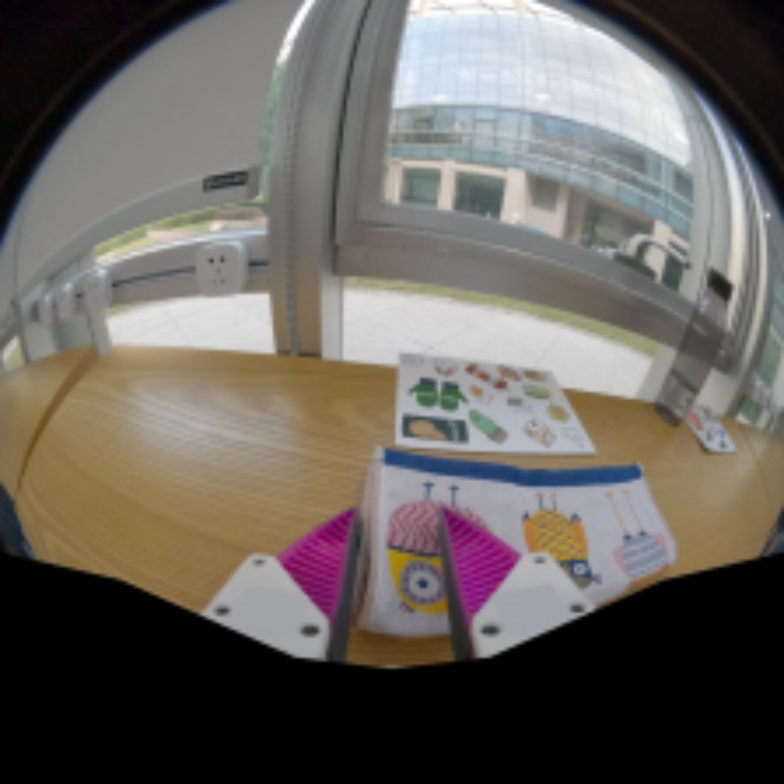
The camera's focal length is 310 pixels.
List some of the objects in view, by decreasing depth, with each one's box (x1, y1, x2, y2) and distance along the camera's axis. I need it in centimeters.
1. white power outlet: [196, 242, 248, 298], 31.0 cm
2. small printed card: [396, 354, 595, 455], 30.7 cm

